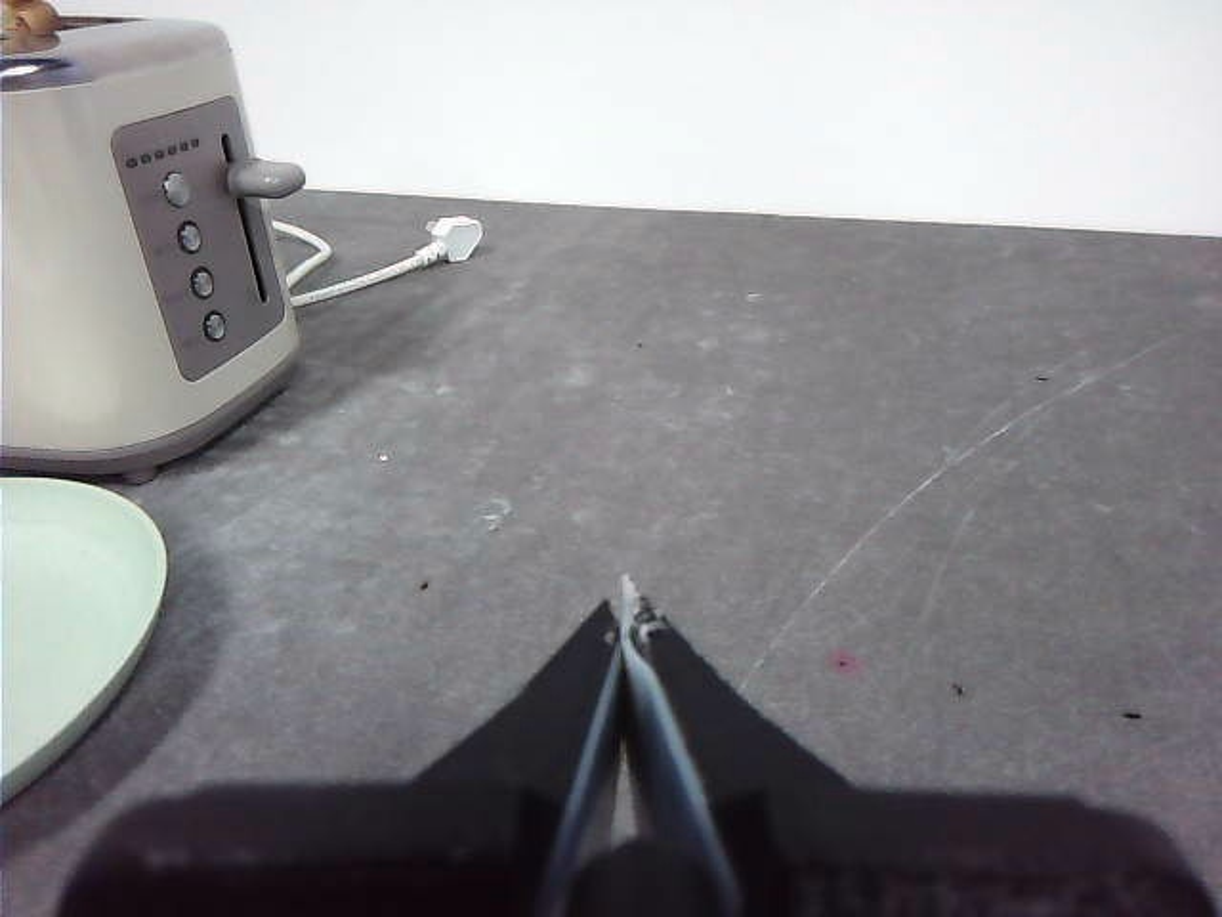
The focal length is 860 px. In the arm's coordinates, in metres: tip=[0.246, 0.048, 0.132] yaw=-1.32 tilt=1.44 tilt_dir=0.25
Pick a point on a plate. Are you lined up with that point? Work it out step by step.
Plate: pixel (58, 612)
Going straight down, the gripper lands: below the image
Gap right in the image ~ -0.200 m
Gap up in the image ~ 0.139 m
Image right, in the arm's axes = (cos(yaw), sin(yaw)) = (cos(-1.32), sin(-1.32)) = (0.248, -0.969)
Image up, in the arm's axes = (-sin(yaw), cos(yaw)) = (0.969, 0.248)
Move = gap right * image right + gap up * image up = -0.200 * (0.248, -0.969) + 0.139 * (0.969, 0.248) = (0.085, 0.228) m
Target = tip + move = (0.246, 0.048) + (0.085, 0.228) = (0.331, 0.276) m
Distance to move = sqrt(0.085**2 + 0.228**2) = 0.243 m
Lined up (within 0.02 m)? 0.243 >= 0.02, so no
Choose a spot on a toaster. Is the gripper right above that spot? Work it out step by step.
Toaster: pixel (134, 251)
Going straight down, the gripper lands: below the image
Gap right in the image ~ -0.199 m
Gap up in the image ~ 0.245 m
Image right, in the arm's axes = (cos(yaw), sin(yaw)) = (cos(-1.32), sin(-1.32)) = (0.248, -0.969)
Image up, in the arm's axes = (-sin(yaw), cos(yaw)) = (0.969, 0.248)
Move = gap right * image right + gap up * image up = -0.199 * (0.248, -0.969) + 0.245 * (0.969, 0.248) = (0.188, 0.254) m
Target = tip + move = (0.246, 0.048) + (0.188, 0.254) = (0.434, 0.302) m
Distance to move = sqrt(0.188**2 + 0.254**2) = 0.316 m
Lined up (within 0.02 m)? 0.316 >= 0.02, so no
